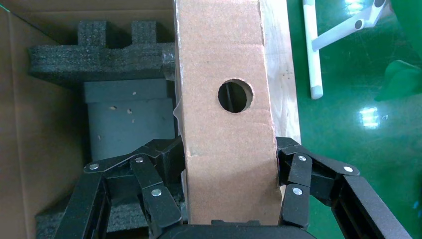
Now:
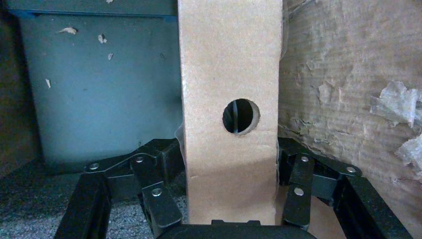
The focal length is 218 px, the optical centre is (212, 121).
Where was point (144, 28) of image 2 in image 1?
[153, 103]
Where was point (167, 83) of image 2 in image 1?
[166, 134]
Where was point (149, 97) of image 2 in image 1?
hidden
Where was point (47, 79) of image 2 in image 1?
[98, 135]
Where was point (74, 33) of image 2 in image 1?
[114, 109]
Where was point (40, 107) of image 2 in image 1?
[94, 151]
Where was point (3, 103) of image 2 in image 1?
[77, 149]
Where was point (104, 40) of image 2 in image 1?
[130, 111]
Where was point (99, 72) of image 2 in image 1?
[127, 130]
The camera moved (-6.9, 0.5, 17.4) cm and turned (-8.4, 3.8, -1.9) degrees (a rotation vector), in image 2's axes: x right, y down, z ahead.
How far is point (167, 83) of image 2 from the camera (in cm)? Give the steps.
In image 1: (166, 134)
Lens distortion: small
Without the rotation = (166, 134) rotated by (8.4, -3.8, 1.9) degrees = (151, 100)
Shift in y = 100 - 83 = 17 px
Pixels from centre = 100 - 121 = -21 px
Depth = (focal length * move down - pixels from centre * move ahead) / shift = (218 * 0.5 - (-21) * 17.4) / 17 = (109 - (-365.4)) / 17 = 474.4 / 17 = 27.9 cm
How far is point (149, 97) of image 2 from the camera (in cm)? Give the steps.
In image 1: hidden, so can't triangulate
Estimated depth: about 27.4 cm
